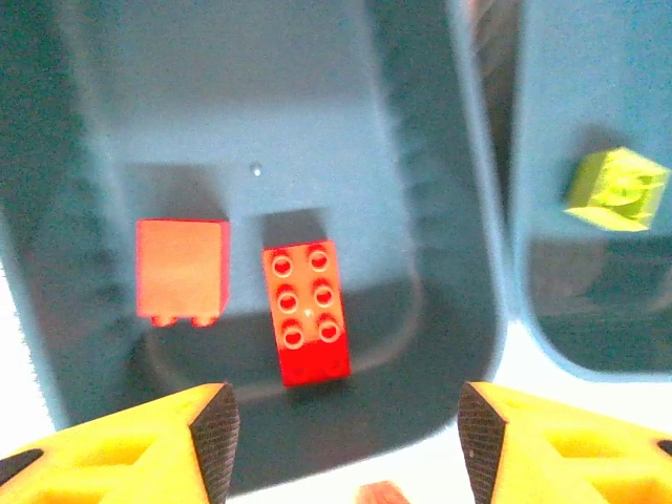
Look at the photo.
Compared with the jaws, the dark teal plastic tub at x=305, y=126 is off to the left.
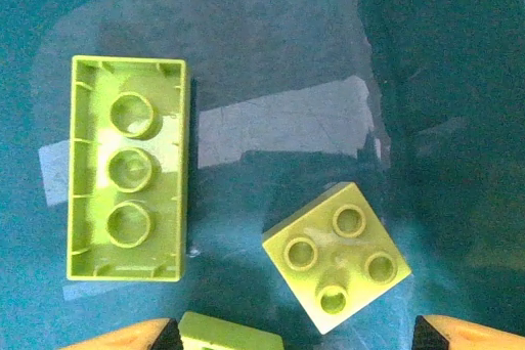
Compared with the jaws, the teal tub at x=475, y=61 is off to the right.
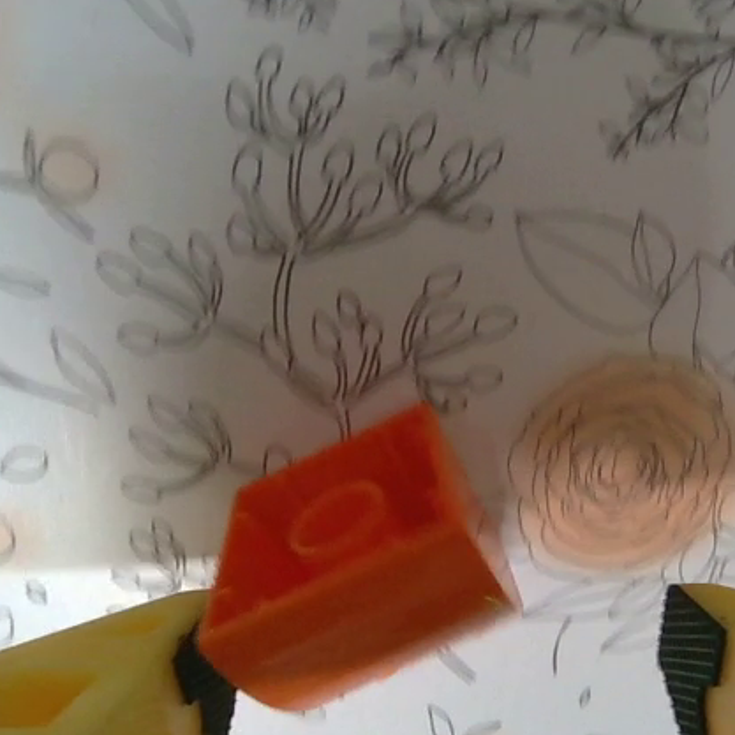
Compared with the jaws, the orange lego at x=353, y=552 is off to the left.
